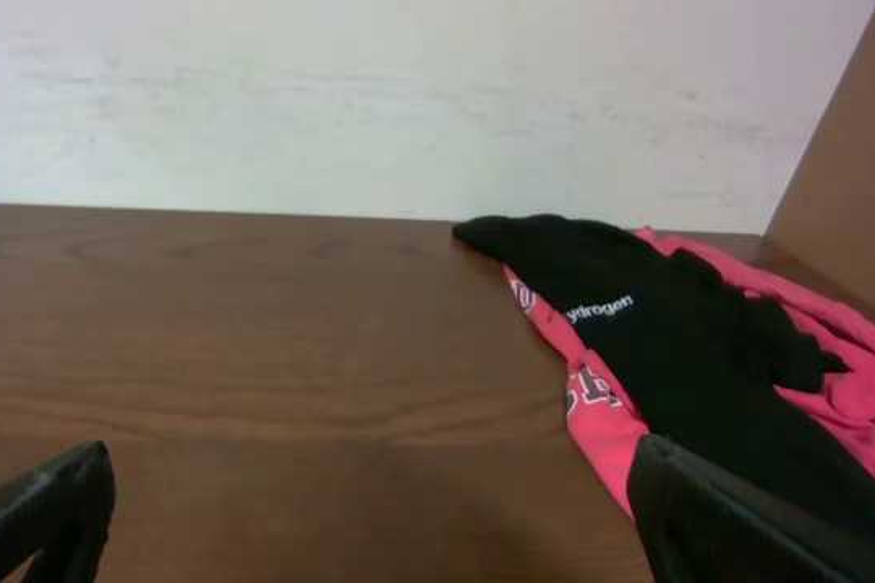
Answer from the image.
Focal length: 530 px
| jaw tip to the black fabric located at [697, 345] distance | 36.7 centimetres |
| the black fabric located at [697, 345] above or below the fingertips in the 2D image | Above |
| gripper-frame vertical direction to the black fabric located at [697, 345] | Down |
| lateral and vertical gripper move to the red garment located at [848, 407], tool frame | Right: 31.7 centimetres, then down: 14.3 centimetres |
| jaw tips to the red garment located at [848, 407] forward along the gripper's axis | 21.2 centimetres |
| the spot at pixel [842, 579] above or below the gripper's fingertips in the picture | Below |
